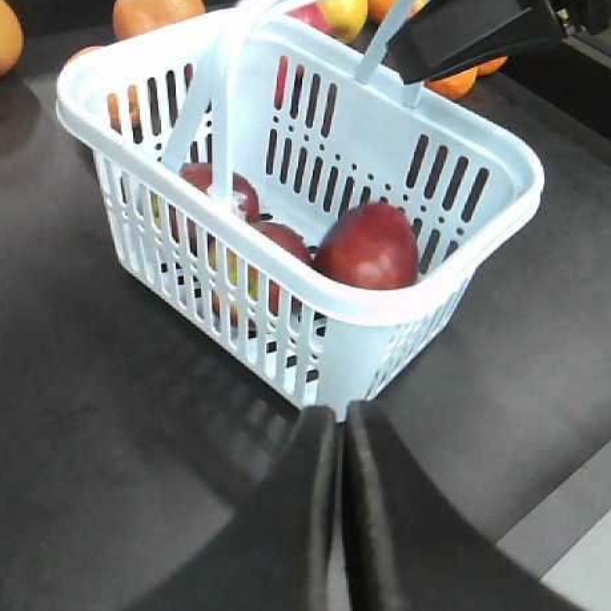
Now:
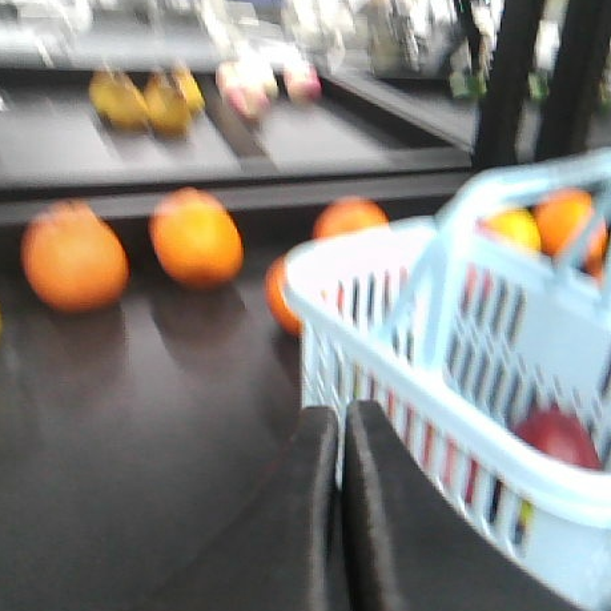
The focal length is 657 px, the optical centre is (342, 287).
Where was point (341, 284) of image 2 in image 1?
[134, 86]
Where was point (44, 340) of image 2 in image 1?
out of view
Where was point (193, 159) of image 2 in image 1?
out of view
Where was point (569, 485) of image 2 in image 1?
[358, 302]
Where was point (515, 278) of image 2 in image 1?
[327, 67]
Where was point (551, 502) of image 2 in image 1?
[347, 315]
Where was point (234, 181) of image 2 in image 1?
out of view
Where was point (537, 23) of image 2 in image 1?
out of view
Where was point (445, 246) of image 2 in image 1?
[222, 67]
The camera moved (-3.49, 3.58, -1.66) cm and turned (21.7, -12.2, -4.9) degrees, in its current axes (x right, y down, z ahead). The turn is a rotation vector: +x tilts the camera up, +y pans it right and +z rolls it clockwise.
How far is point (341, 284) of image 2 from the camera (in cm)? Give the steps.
Same point in image 1: (134, 86)
Lens distortion: small
Corrected for the turn = (134, 86) rotated by (-21.7, 12.2, 4.9) degrees = (293, 334)
Parallax in y = 334 − 284 = 50 px
Pixels from centre = 334 − 287 = 47 px
Depth = (focal length × move down − pixels from centre × move ahead) ÷ parallax = (657 × 3.58 − 47 × (-1.66)) ÷ 50 = (2352.06 − (-78.02)) ÷ 50 = 2430.08 ÷ 50 = 48.6 cm
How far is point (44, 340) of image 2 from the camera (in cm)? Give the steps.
Same point in image 1: out of view, so can't triangulate
Estimated depth ≈ 61.9 cm
